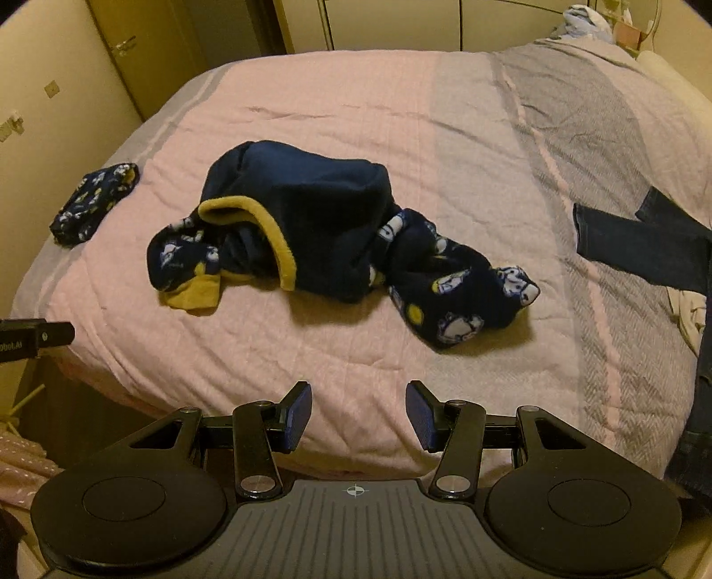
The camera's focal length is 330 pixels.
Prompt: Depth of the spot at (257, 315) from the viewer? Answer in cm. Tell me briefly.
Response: From where the picture was taken, the spot at (257, 315) is about 50.1 cm away.

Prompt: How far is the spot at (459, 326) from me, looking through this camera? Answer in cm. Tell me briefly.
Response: The z-distance from the camera to the spot at (459, 326) is 41.3 cm.

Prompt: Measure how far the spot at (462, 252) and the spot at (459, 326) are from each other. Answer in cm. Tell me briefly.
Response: A string stretched from the spot at (462, 252) to the spot at (459, 326) would measure 11.7 cm.

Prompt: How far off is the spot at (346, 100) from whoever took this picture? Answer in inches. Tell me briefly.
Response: In camera coordinates, the spot at (346, 100) has a depth of 32.2 in.

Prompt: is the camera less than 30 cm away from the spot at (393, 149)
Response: No.

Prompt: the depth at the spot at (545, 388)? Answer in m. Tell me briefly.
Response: Seen from the camera, the spot at (545, 388) lies at a depth of 0.385 m.

